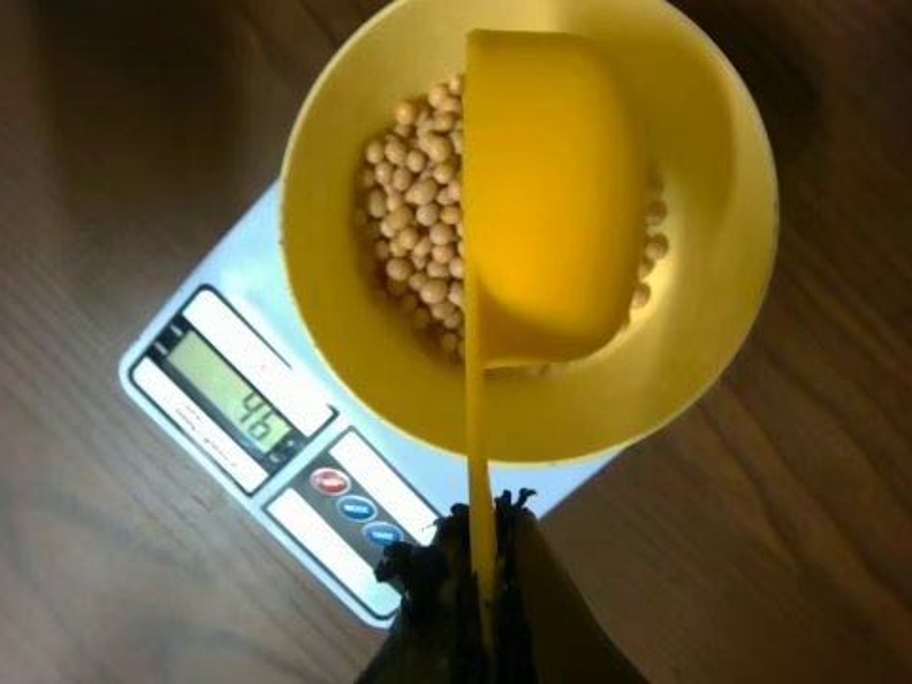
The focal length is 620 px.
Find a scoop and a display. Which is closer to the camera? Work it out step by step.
Scoop: at (553, 162), depth ≈ 10.3 cm
Display: at (219, 382), depth ≈ 23.0 cm
Depths: 10.3 < 23.0
Closer: scoop
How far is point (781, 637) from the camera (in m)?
0.254
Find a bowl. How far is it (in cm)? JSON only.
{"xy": [570, 415], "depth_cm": 17.2}
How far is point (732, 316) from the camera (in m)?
0.151
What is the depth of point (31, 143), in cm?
23.3
